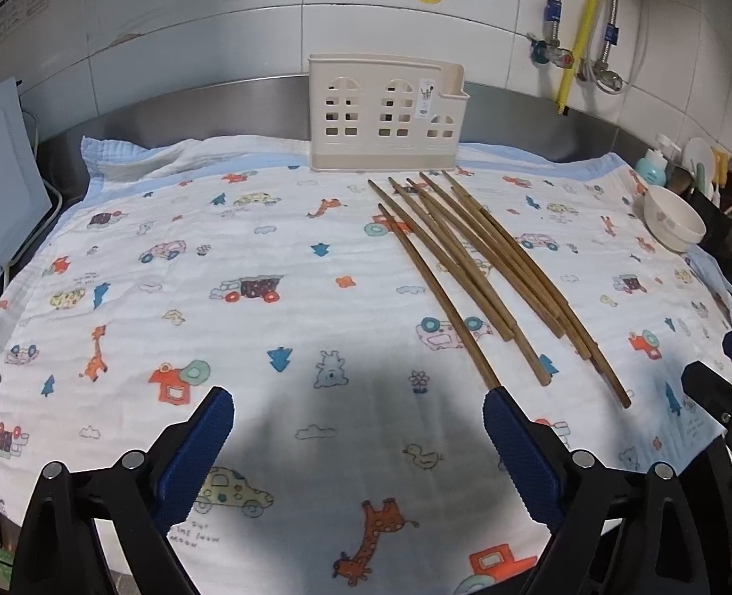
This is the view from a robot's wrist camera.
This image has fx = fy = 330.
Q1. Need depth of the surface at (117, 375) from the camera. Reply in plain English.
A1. The surface at (117, 375) lies at roughly 17.3 cm from the camera.

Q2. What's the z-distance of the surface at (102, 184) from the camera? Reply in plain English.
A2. The camera sees the surface at (102, 184) at a depth of 36.3 cm.

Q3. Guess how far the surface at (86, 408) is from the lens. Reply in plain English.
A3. Looking through the camera, the surface at (86, 408) is about 15.2 cm away.

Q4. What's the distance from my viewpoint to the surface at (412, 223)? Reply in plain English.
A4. In this image, the depth of the surface at (412, 223) is roughly 30.1 cm.

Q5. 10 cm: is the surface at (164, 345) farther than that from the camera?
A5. yes

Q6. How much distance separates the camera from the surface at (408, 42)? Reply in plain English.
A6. The surface at (408, 42) is at a depth of 36.8 cm.

